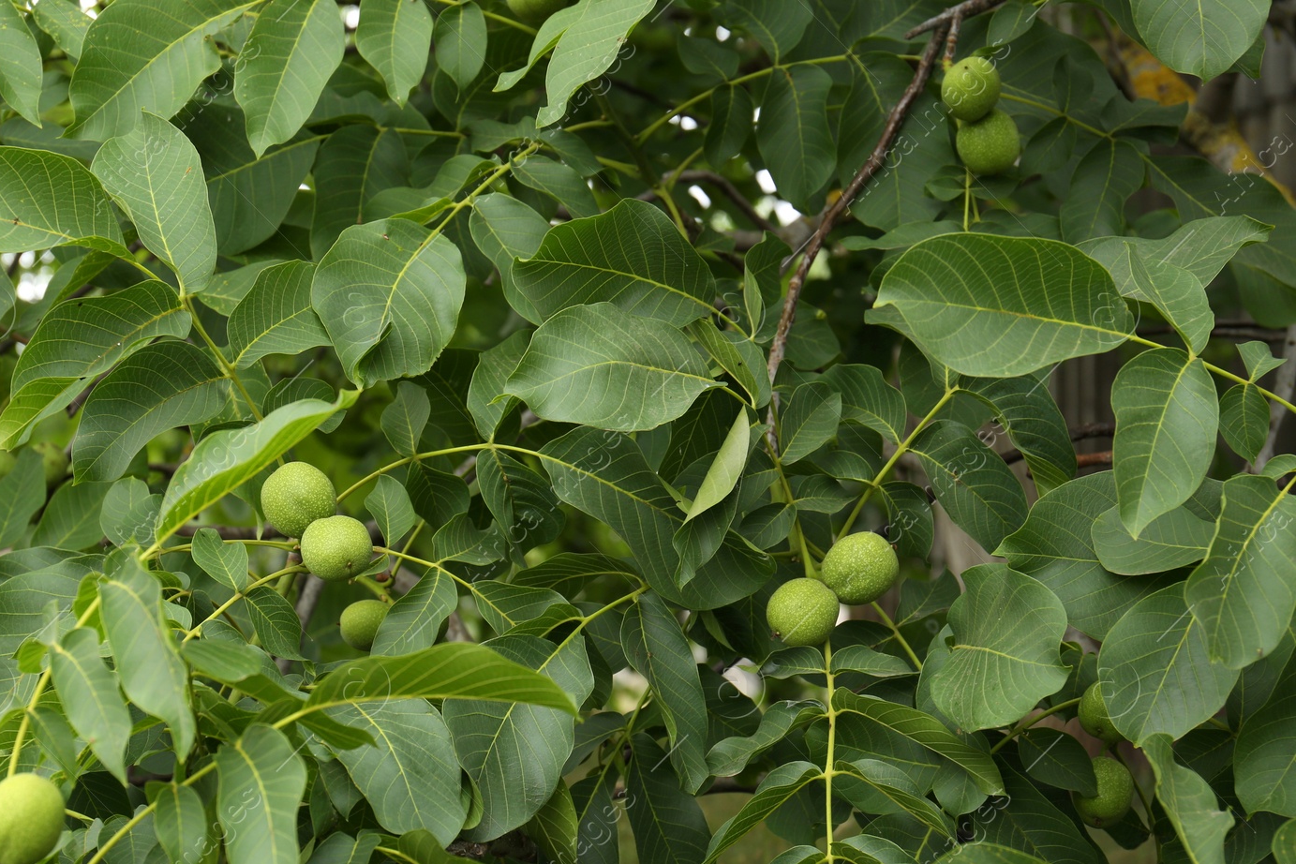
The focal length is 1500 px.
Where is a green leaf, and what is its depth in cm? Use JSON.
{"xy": [438, 679], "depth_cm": 69.2}
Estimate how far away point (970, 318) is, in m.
0.764
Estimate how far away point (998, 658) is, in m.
0.802
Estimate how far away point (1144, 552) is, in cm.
79.1
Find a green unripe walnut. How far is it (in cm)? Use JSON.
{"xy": [21, 822], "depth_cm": 63.7}
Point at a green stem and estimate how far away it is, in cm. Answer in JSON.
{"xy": [895, 459], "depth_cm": 89.0}
